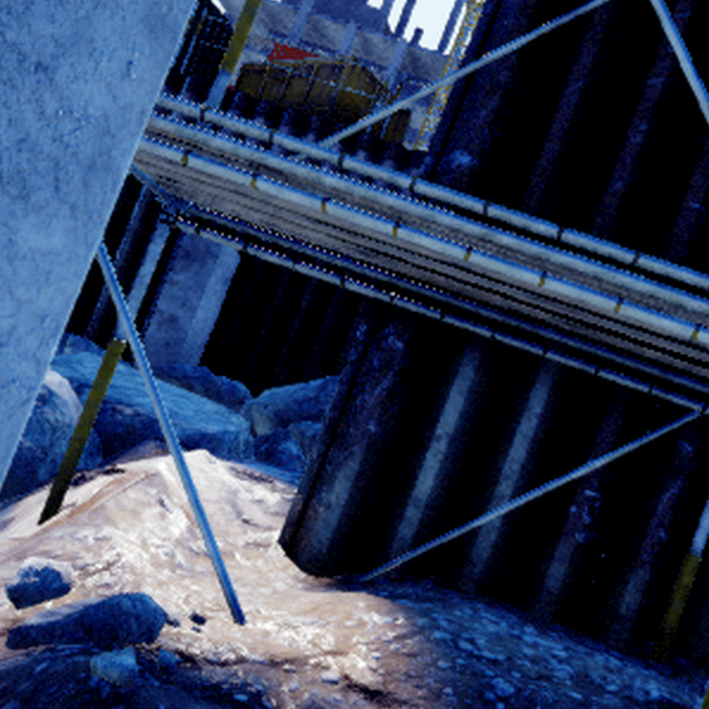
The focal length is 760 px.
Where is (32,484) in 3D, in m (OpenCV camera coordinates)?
(-2.47, 1.08, 6.50)

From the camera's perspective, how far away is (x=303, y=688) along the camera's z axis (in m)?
2.73

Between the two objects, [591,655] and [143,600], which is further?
[591,655]

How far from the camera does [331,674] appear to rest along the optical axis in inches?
114

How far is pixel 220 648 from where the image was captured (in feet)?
9.53

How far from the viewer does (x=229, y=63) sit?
224 inches

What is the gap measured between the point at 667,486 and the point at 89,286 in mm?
12749

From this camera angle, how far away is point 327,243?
5.06 m

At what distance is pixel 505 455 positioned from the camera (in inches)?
189

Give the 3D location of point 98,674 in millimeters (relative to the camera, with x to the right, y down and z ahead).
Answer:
(-759, 987, 2379)

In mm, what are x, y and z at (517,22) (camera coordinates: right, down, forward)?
(1153, -2205, 5400)

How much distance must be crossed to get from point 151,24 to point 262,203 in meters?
3.51

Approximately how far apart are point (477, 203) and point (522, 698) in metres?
2.16

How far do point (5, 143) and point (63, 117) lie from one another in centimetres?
10

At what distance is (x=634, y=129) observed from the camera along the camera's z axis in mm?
5034

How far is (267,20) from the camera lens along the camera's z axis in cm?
6637

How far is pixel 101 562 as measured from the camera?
3.54 m

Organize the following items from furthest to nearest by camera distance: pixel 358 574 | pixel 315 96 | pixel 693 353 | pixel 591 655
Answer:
1. pixel 315 96
2. pixel 358 574
3. pixel 693 353
4. pixel 591 655

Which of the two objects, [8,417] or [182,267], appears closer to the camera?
[8,417]

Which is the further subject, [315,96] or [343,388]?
[315,96]

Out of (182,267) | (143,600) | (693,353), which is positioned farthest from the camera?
(182,267)

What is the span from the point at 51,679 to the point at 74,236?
1.74 meters

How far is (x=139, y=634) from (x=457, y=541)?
256 centimetres
